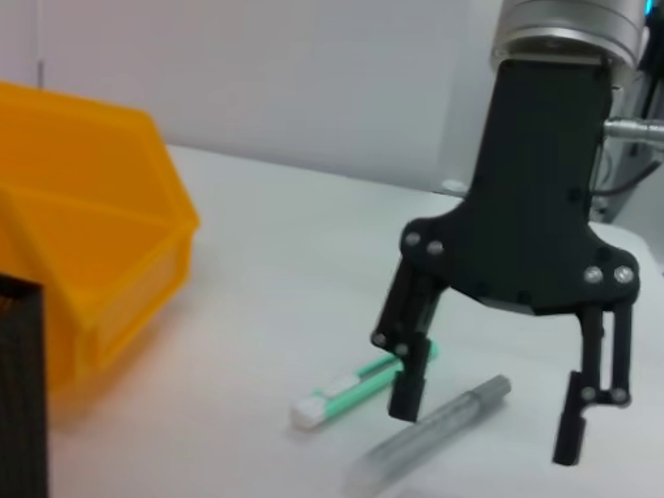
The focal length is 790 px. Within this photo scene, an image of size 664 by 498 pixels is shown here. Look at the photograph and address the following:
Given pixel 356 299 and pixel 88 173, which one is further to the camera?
pixel 356 299

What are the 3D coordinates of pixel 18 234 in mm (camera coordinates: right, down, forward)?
(-131, -6, 336)

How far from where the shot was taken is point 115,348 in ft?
1.253

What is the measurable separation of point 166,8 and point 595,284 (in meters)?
0.577

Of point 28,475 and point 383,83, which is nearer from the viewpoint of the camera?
point 28,475

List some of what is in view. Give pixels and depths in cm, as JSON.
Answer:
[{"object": "grey glue stick", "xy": [431, 437], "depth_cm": 39.6}, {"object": "green-and-white art knife", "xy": [360, 390], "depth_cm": 42.2}]

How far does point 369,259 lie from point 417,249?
299mm

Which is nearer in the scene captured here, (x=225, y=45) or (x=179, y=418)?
(x=179, y=418)

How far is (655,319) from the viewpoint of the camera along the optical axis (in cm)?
57.6

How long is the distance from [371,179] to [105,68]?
10.97 inches

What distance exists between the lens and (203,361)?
446 mm

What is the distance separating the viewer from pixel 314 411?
39.6cm

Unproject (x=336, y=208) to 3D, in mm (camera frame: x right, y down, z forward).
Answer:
(4, -35, 688)

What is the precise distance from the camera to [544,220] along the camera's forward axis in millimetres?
287

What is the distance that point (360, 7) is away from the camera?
2.385 ft

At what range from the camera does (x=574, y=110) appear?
28.8cm

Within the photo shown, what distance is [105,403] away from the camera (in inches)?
15.72

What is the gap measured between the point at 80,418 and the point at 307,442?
0.110m
